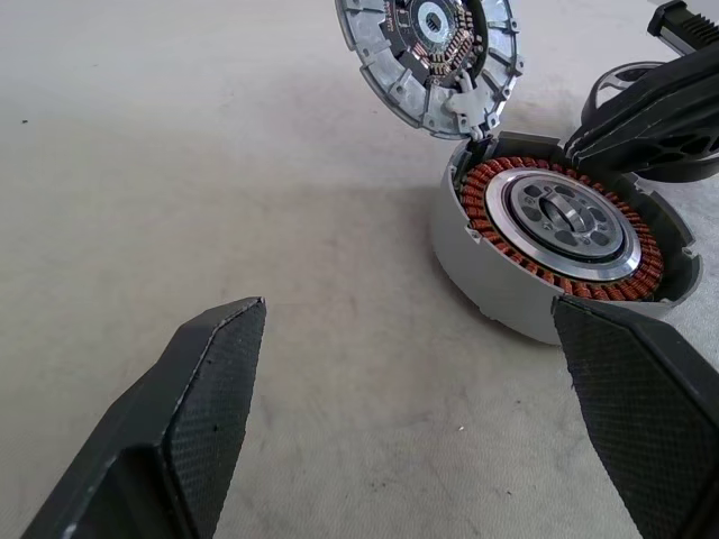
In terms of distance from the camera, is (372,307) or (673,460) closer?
(673,460)

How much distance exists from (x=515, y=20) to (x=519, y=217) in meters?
0.072

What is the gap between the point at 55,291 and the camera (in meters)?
0.111

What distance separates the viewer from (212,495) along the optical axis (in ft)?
0.224

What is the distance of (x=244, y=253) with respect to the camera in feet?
0.430

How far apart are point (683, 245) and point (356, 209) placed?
10.3 centimetres

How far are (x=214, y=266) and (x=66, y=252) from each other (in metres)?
0.039

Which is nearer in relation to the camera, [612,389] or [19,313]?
[612,389]

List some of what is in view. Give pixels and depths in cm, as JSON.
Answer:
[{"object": "silver spoked rotor", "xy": [567, 222], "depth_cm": 13.3}]

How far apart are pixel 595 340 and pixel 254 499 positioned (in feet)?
0.236

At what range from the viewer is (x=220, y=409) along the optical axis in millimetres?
72

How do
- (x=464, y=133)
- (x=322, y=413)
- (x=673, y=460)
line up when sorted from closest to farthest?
(x=673, y=460), (x=322, y=413), (x=464, y=133)

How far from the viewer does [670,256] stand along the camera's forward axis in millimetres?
138

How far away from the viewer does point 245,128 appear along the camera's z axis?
0.556 ft

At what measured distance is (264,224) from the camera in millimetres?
140

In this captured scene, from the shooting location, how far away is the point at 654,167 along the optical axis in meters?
0.156

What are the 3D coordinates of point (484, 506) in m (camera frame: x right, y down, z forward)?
(0.027, 0.052, 0.095)

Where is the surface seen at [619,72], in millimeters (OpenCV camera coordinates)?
(123, -95, 207)
